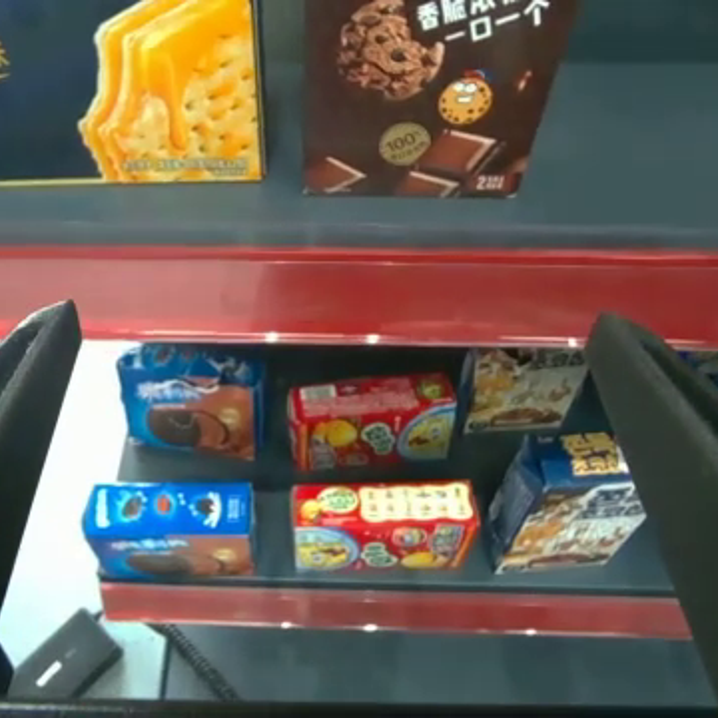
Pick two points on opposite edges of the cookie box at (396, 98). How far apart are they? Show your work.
True span ≈ 8.6 cm
Endpoints: (308, 98), (547, 98)
Span in pixels = 547 − 308 = 239 px
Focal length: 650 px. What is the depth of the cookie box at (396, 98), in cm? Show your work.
Distance from the camera = focal length × true span / span in pixels = 650 × 8.6 / 239 = 23.4 cm
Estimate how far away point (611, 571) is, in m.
0.567
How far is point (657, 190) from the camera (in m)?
0.269
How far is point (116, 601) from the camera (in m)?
0.576
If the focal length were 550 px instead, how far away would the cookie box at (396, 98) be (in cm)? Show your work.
Distance from the camera = focal length × true span / span in pixels = 550 × 8.6 / 239 = 19.8 cm
